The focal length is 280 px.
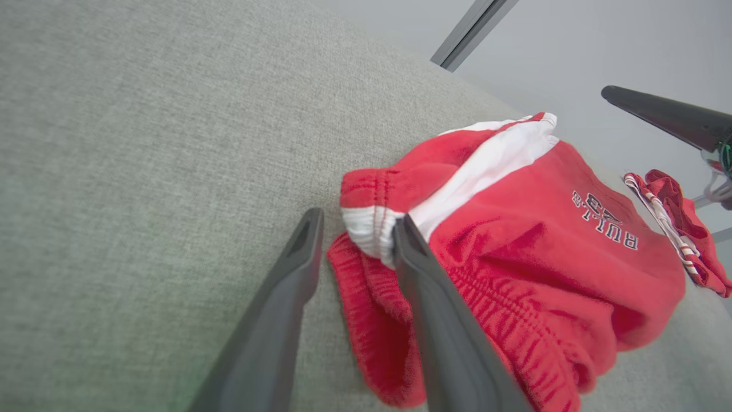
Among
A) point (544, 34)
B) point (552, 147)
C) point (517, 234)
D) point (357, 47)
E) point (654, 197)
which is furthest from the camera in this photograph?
point (544, 34)

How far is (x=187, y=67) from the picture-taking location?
13.4 centimetres

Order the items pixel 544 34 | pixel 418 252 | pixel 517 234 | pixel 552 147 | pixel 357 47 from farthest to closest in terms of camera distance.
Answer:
1. pixel 544 34
2. pixel 552 147
3. pixel 357 47
4. pixel 517 234
5. pixel 418 252

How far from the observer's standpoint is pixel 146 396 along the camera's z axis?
2.98 inches

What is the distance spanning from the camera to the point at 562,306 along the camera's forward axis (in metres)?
0.119

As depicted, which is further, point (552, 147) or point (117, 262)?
point (552, 147)

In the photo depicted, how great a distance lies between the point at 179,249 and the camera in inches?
3.78

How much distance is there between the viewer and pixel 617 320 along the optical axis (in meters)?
0.138

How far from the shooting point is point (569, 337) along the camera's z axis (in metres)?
0.116

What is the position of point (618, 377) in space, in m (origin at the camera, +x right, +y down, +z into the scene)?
(0.159, 0.113, 0.167)

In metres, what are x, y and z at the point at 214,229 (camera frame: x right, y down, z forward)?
(-0.056, 0.011, 0.104)

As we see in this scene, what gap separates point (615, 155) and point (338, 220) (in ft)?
3.256

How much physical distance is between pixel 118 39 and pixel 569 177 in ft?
1.064

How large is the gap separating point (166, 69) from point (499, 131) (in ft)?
0.631

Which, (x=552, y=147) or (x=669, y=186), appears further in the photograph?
(x=669, y=186)

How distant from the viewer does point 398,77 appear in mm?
228

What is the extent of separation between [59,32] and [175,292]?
129mm

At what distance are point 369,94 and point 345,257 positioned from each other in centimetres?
12.1

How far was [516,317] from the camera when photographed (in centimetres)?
10.8

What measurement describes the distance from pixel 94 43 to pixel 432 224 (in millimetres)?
169

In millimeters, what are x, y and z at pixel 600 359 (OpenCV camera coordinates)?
(107, 73, 123)

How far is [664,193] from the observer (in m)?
0.407

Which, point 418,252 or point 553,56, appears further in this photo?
point 553,56
